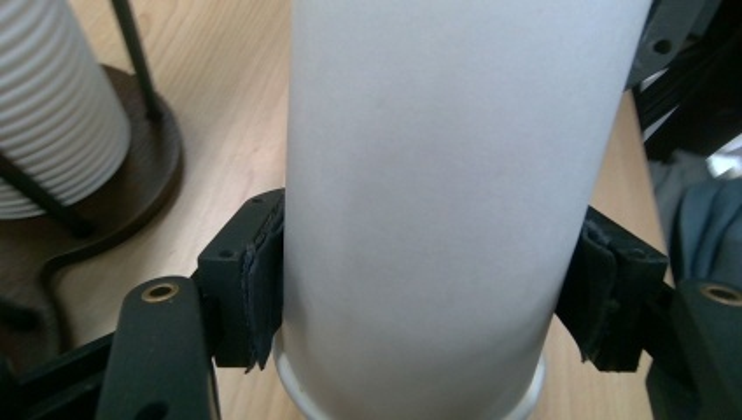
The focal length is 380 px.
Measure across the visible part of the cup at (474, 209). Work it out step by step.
Actual size: about 5.3 cm
Edge pixels: (286, 202), (583, 214)
Apparent size = sqrt((583 - 286)^2 + (214 - 202)^2) = 297 px
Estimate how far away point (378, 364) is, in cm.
6.8
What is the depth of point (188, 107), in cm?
20.6
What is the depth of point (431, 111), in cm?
5.1
